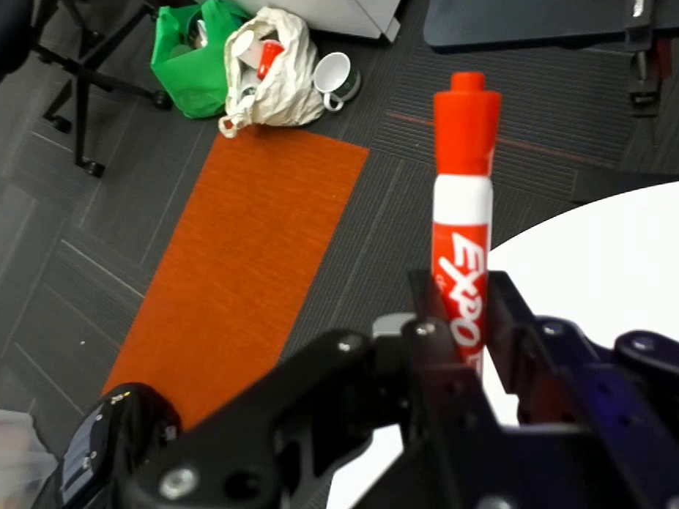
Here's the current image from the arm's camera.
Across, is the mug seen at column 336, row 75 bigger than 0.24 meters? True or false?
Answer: False
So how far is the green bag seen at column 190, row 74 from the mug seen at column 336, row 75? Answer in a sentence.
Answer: The green bag seen at column 190, row 74 and the mug seen at column 336, row 75 sit about 0.44 meters from each other.
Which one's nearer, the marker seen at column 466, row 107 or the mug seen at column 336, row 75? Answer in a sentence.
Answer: For the marker seen at column 466, row 107 versus the mug seen at column 336, row 75, closer to the camera is the marker.
